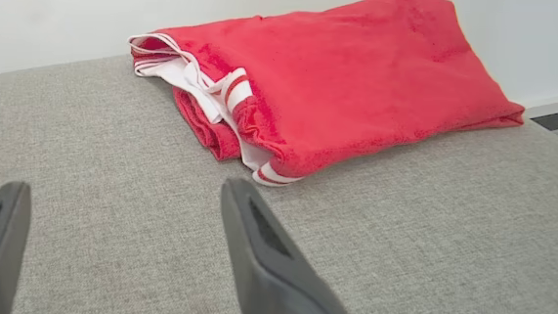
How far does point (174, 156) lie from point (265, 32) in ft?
0.438

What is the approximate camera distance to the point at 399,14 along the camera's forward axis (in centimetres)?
37.8

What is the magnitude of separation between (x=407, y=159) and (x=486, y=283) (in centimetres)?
8.5

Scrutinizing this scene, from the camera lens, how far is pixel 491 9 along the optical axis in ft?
2.579

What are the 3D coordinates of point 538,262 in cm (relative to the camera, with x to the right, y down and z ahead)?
(10.6, 4.5, 23.4)

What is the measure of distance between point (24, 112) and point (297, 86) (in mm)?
180

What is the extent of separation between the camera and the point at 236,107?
25.4 cm

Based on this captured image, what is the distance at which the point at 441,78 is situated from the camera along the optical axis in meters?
0.331

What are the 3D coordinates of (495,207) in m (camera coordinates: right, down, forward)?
(0.100, 0.025, 0.262)

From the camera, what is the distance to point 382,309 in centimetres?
20.2

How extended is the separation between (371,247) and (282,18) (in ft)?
0.704

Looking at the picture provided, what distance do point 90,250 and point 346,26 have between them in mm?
244

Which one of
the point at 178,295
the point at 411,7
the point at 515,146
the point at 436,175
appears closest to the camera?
the point at 178,295

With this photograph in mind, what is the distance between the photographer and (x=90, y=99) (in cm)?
32.0

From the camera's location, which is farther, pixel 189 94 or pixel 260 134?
pixel 189 94

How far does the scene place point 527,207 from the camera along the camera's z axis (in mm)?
265

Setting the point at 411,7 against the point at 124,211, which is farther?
the point at 411,7

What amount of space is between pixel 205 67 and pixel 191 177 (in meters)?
0.101

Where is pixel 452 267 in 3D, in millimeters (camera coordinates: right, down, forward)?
(71, 47, 225)

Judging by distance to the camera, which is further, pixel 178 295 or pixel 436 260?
pixel 436 260

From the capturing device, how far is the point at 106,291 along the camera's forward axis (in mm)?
185

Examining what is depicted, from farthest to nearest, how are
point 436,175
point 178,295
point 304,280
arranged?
point 436,175
point 178,295
point 304,280

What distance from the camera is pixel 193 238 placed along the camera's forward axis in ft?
0.707
